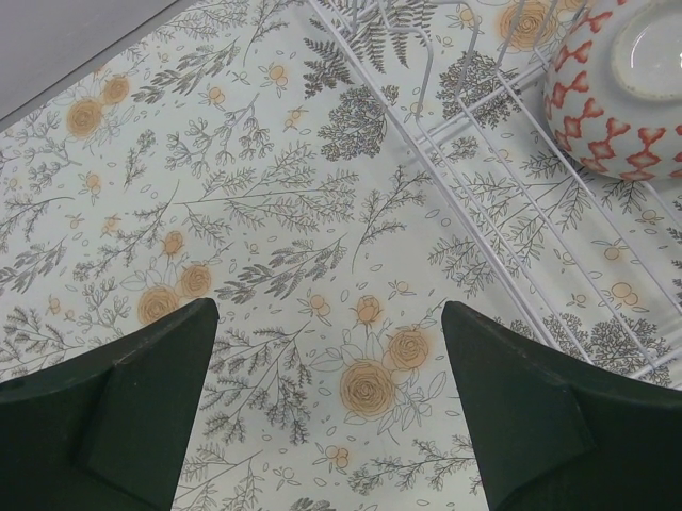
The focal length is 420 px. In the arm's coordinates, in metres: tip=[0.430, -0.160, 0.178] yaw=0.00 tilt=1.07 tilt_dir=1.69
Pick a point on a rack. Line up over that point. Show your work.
Rack: at (342, 16)
Going straight down, the gripper lands at: (379, 322)
Gap right in the image ≈ -0.024 m
Gap up in the image ≈ 0.247 m
Image right, in the arm's axes = (cos(yaw), sin(yaw)) = (cos(0.00), sin(0.00)) = (1.000, 0.000)
Image up, in the arm's axes = (-sin(yaw), cos(yaw)) = (0.000, 1.000)
Move = gap right × image right + gap up × image up = -0.024 × (1.000, 0.000) + 0.247 × (0.000, 1.000) = (-0.024, 0.247) m
New position = tip + move = (0.430, -0.160) + (-0.024, 0.247) = (0.406, 0.087) m
Length of the move = √((-0.024)² + 0.247²) = 0.248 m
Lined up before the move (within 0.02 m)? 0.248 ≥ 0.02, so no
